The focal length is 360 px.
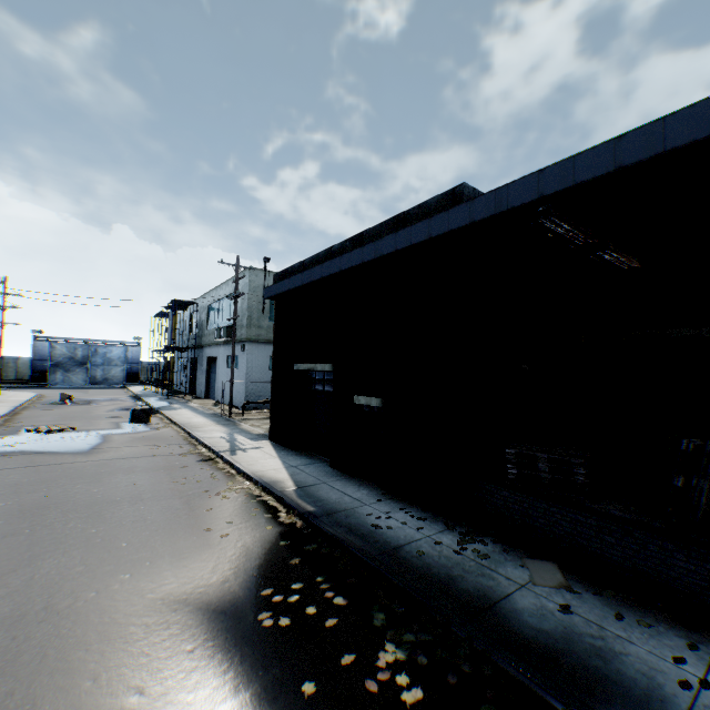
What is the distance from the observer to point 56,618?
14.9 ft

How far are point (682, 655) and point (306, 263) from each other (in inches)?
495

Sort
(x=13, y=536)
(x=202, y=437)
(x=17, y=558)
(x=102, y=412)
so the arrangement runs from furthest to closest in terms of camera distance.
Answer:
(x=102, y=412) > (x=202, y=437) > (x=13, y=536) > (x=17, y=558)

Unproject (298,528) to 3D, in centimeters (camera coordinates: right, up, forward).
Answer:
(-115, -357, 731)

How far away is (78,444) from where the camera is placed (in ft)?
46.3

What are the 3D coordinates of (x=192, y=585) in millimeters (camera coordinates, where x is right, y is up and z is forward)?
(-2432, -3445, 5312)

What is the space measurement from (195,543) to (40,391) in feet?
144

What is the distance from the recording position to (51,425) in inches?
673

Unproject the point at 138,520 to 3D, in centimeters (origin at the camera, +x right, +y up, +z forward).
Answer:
(-454, -347, 743)

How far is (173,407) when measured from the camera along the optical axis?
83.6 feet

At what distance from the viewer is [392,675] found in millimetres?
3854

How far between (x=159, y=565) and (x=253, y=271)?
19.5 m

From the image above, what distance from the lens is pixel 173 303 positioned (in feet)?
106

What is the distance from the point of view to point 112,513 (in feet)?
25.5

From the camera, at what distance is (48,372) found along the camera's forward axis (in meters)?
44.7

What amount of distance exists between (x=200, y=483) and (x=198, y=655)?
21.1ft

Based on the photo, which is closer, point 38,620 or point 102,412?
point 38,620

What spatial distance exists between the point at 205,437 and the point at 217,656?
12220mm

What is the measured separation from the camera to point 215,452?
13.0m

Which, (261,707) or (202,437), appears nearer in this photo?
(261,707)

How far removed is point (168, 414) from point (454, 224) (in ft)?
70.7

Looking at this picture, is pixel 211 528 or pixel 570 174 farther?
pixel 211 528

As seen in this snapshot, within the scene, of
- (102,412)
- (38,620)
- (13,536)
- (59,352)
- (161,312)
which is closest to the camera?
(38,620)
